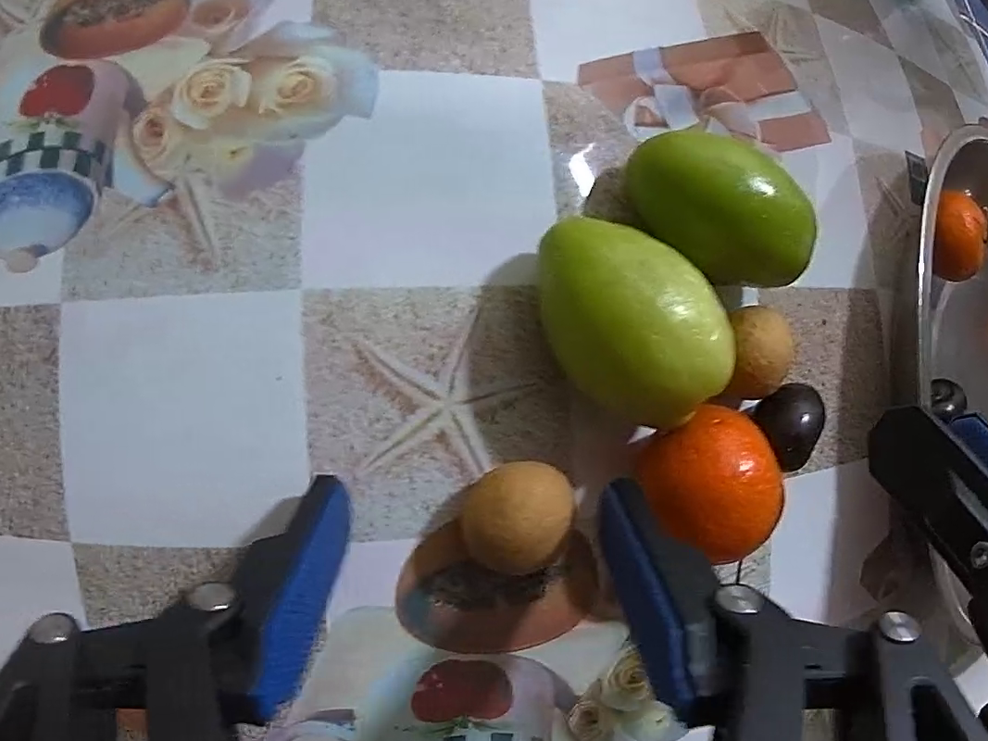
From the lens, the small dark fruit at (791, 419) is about 13.4 centimeters away.
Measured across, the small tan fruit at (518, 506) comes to 2.5 centimeters.
